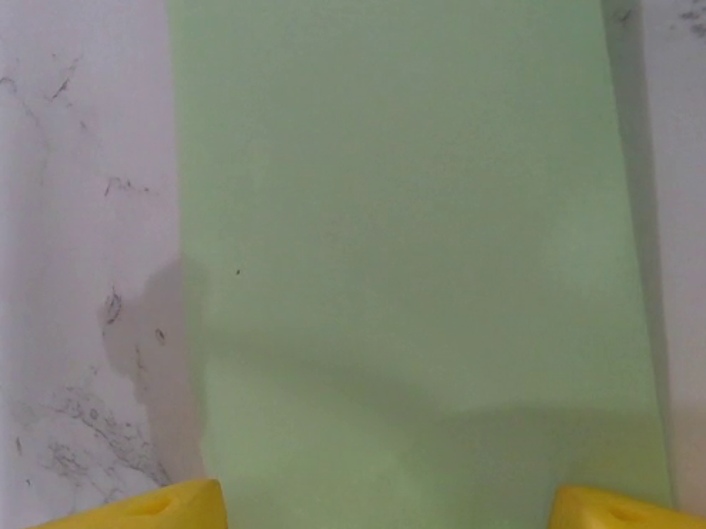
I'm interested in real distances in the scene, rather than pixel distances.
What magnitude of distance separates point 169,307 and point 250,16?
0.08m

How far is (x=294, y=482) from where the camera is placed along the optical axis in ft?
0.43

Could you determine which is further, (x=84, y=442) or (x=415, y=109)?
(x=84, y=442)

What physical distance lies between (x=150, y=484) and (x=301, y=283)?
0.328ft

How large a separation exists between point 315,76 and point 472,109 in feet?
0.12

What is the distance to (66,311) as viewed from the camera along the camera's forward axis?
0.20 metres

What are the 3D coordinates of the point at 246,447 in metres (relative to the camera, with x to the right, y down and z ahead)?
(-0.027, 0.046, 0.142)

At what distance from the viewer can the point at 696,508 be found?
0.08 metres

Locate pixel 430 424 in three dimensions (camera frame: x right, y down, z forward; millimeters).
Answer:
(15, 30, 104)

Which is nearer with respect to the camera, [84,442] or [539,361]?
[539,361]

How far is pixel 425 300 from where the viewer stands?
0.335 feet

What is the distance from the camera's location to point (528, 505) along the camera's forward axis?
92 mm

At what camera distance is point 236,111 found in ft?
0.43

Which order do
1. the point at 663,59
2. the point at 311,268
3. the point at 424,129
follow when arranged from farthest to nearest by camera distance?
1. the point at 311,268
2. the point at 424,129
3. the point at 663,59

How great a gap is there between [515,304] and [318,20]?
67mm

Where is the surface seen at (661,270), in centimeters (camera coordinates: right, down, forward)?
(4.4, 0.1, 7.7)

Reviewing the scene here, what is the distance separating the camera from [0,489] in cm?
26.9

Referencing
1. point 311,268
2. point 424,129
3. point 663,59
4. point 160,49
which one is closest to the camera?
point 663,59

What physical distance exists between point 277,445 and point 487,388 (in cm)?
6.1

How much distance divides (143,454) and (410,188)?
0.426ft

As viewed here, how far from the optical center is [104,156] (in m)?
0.17

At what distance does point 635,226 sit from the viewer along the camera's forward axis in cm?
7.8

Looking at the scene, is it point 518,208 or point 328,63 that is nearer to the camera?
point 518,208
